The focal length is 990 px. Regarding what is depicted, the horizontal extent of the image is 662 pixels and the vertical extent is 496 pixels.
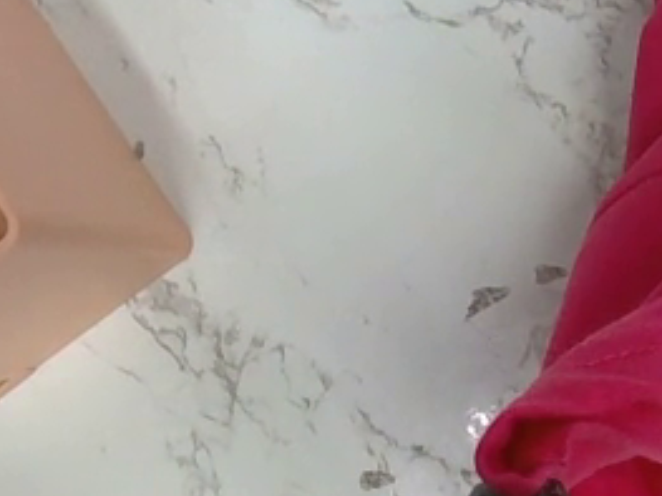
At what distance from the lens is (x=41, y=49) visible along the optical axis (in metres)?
0.305

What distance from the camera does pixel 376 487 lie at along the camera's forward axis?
0.291 metres

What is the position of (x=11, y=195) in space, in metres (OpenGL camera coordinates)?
(-0.066, 0.010, -0.227)

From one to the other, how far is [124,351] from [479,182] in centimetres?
11.9

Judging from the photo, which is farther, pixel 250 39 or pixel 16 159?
pixel 250 39

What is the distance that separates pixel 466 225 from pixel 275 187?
5.7 cm

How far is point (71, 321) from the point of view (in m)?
0.299

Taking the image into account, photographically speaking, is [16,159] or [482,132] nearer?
[16,159]

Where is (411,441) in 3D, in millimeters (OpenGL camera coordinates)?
(23, -57, -288)

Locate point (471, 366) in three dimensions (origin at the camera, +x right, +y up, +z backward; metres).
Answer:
(0.041, -0.034, -0.284)

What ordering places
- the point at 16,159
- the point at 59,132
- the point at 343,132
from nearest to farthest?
1. the point at 16,159
2. the point at 59,132
3. the point at 343,132

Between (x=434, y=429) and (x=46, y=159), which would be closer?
(x=46, y=159)

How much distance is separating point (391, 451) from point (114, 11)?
152 millimetres

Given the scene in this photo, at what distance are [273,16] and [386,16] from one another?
0.033m

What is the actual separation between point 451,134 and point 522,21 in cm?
3.7

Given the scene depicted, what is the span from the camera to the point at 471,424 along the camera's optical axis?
283 mm

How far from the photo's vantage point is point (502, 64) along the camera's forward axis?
284mm

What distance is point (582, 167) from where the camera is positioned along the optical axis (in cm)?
27.7

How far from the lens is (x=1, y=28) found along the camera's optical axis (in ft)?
0.946

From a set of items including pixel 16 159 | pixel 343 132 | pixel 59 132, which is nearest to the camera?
pixel 16 159

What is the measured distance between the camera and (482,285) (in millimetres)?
284

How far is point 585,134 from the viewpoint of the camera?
277mm

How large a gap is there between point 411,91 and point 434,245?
0.044m
